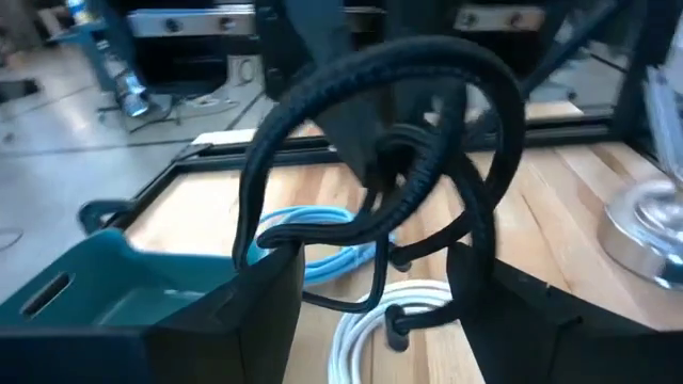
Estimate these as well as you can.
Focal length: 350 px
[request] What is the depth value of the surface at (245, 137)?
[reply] 69.9 centimetres
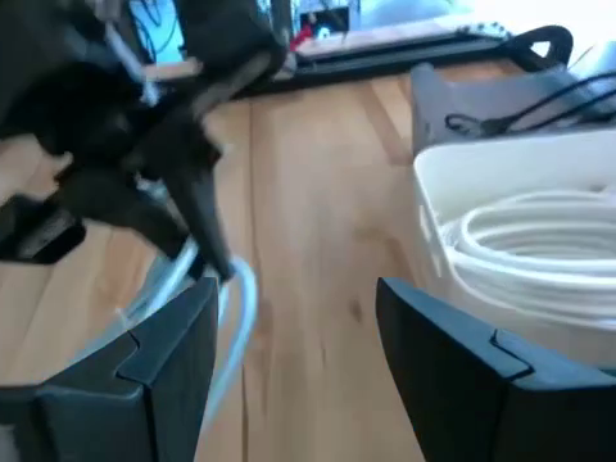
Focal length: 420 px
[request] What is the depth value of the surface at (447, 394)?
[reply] 8.0 centimetres
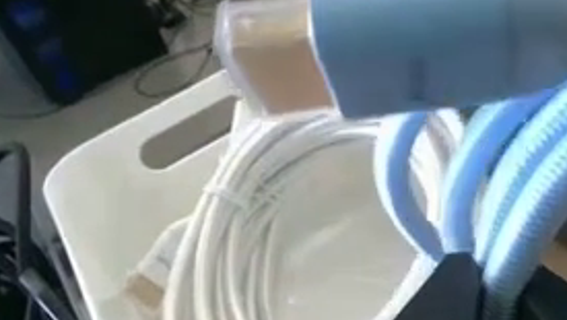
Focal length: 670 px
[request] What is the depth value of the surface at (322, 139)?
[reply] 30.5 centimetres
